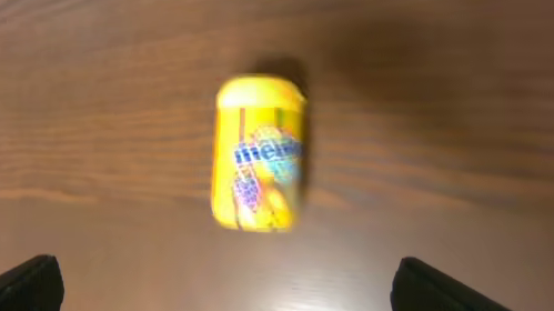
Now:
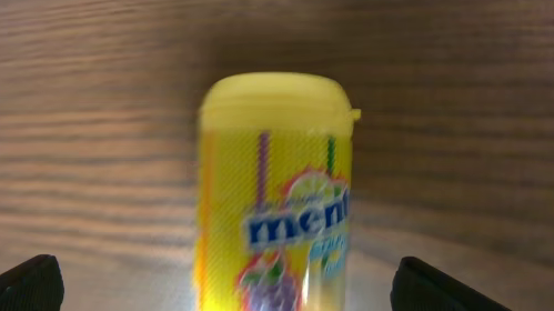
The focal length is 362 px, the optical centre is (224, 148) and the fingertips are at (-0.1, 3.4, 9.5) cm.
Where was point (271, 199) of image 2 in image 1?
[246, 140]
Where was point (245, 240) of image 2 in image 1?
[233, 161]
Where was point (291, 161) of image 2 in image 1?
[256, 120]
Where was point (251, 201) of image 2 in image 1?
[237, 142]
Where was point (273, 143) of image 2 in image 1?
[247, 112]
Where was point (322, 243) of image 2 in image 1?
[274, 164]
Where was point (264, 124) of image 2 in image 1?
[243, 102]
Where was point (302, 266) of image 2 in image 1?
[262, 175]
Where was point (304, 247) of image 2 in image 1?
[263, 165]
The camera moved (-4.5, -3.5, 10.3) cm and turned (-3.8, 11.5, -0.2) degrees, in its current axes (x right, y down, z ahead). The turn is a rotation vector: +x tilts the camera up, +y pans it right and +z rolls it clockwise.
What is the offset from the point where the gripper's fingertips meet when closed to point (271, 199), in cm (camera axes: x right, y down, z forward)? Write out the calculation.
Match in image 1: (246, 140)
Lens distortion: small
Corrected for the turn = (246, 140) rotated by (3.8, -11.5, 0.2) degrees = (173, 116)
Parallax in x = 173 − 271 = -98 px
Pixels from centre = 173 − 224 = -51 px
Depth = (focal length × move right − pixels from centre × move ahead) / parallax = (362 × (-4.5) − (-51) × 10.3) / (-98) = (-1629 − (-525.3)) / (-98) = -1103.7 / (-98) = 11.3 cm
Right of the camera = (x − centre x) × depth / focal length = (271 − 224) × 11.3 / 362 = 1.5 cm
Down from the camera = (y − centre y) × depth / focal length = (199 − 148) × 11.3 / 362 = 1.6 cm
From the fingertips = (right, down, depth) − fingertips = (1.5, 1.6, 11.3) − (-0.1, 3.4, 9.5) = (1.6, -1.8, 1.8) cm
Between the fingers? no
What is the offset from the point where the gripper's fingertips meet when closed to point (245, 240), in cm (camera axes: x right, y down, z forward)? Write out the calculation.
Match in image 1: (233, 161)
Lens distortion: small
Corrected for the turn = (233, 161) rotated by (3.8, -11.5, 0.2) degrees = (160, 137)
Parallax in y = 137 − 240 = -103 px
Pixels from centre = 137 − 148 = -11 px
Depth = (focal length × move down − pixels from centre × move ahead) / parallax = (362 × (-3.5) − (-11) × 10.3) / (-103) = (-1267 − (-113.3)) / (-103) = -1153.7 / (-103) = 11.2 cm
Right of the camera = (x − centre x) × depth / focal length = (245 − 224) × 11.2 / 362 = 0.6 cm
Down from the camera = (y − centre y) × depth / focal length = (240 − 148) × 11.2 / 362 = 2.8 cm
From the fingertips = (right, down, depth) − fingertips = (0.6, 2.8, 11.2) − (-0.1, 3.4, 9.5) = (0.7, -0.6, 1.7) cm
Between the fingers? no
